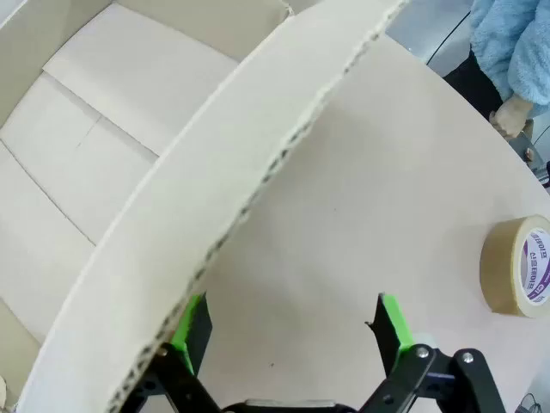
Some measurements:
What's the depth of the spot at [436, 323] in this frame in inches? Leave out the unit.
10.3
What distance is the spot at [355, 383] from the camera at in inches? Leave out the unit.
9.6
Where along the depth axis is the spot at [223, 34], counting from the camera in inches? Leave out the unit.
9.9
